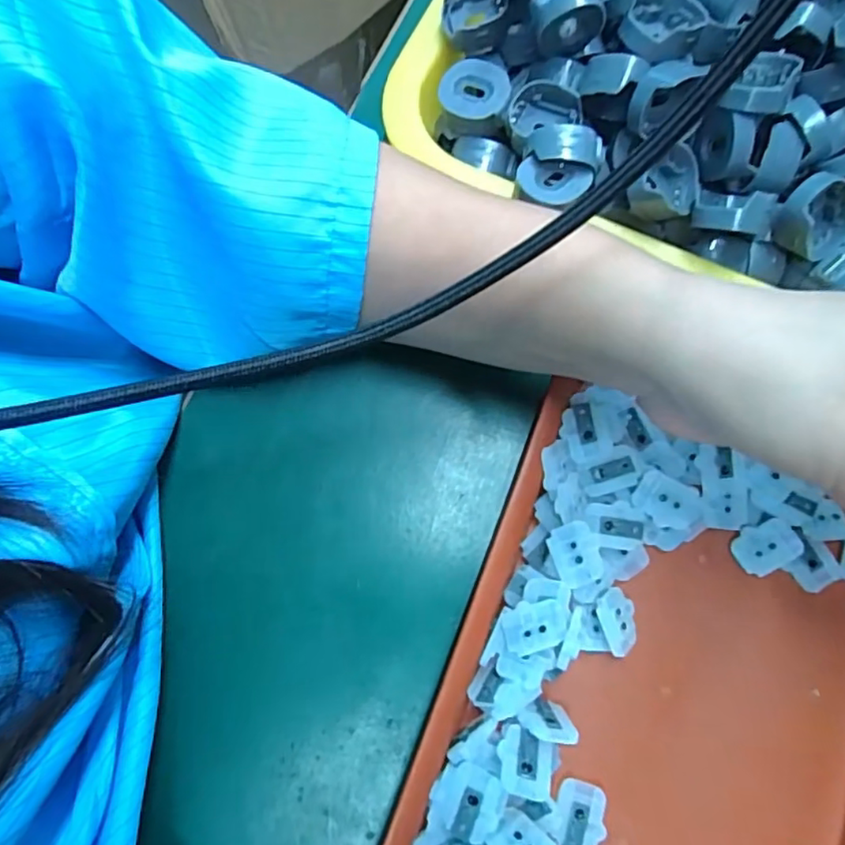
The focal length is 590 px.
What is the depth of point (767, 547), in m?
0.22
